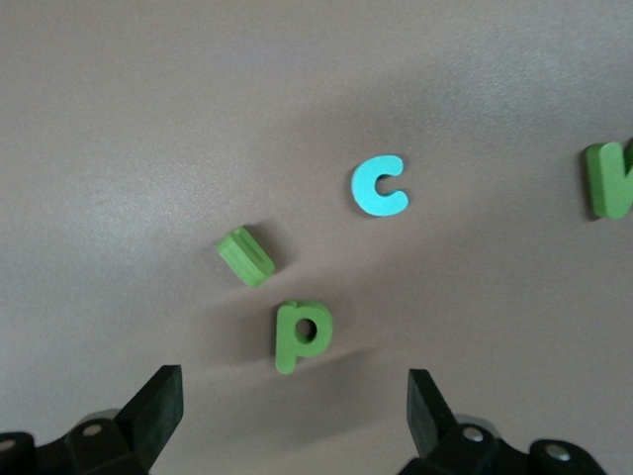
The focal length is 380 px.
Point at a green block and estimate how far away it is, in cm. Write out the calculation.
Position in the image: (246, 257)
Edge pixels: (227, 235), (264, 279)
Size in pixels = sqrt((264 - 227)^2 + (279 - 235)^2) = 57 px
Real size ≈ 2.3 cm
Depth = focal length * real size / size in pixels = 380 * 2.3 / 57 = 15.3 cm
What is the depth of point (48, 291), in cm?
17.6
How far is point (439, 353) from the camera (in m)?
0.179
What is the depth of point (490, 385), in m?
0.182
